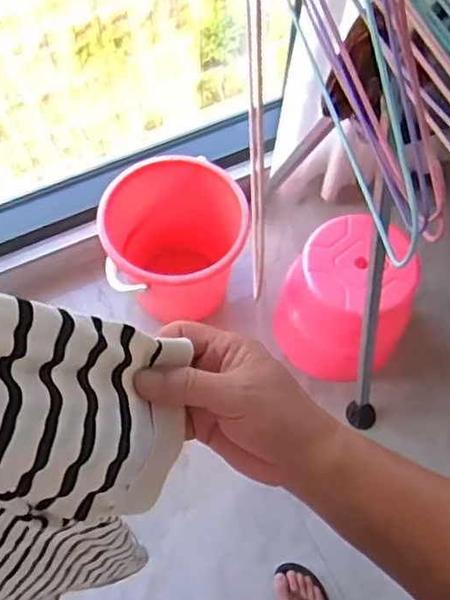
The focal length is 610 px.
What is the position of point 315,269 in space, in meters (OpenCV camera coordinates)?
(0.192, -0.056, 1.331)

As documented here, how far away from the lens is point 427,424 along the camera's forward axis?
57.60 inches

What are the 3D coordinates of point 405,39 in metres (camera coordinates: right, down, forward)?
(0.164, -0.232, 0.601)

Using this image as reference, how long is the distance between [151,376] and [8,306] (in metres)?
0.117

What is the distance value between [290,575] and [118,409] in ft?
3.590

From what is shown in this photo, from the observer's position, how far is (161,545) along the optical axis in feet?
4.473

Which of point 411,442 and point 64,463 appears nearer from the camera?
point 64,463

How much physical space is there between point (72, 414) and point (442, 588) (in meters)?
0.247

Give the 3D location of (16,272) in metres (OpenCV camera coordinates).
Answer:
(-0.521, -0.057, 1.530)

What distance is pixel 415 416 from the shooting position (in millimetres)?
1478

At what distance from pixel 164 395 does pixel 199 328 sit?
0.190ft

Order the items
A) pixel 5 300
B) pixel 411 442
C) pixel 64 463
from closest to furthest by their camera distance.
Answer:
pixel 5 300 → pixel 64 463 → pixel 411 442

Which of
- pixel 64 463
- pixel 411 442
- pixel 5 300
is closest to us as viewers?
pixel 5 300

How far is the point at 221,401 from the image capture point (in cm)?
37.7

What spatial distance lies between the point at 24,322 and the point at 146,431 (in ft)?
0.377

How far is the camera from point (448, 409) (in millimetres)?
1467

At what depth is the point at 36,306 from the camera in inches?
12.05

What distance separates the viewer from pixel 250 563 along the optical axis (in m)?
1.360

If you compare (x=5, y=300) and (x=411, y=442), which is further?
(x=411, y=442)

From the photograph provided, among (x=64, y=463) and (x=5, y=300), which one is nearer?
(x=5, y=300)

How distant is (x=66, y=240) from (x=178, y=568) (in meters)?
0.872

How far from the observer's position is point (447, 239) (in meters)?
1.644

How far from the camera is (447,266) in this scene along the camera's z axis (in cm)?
165.7
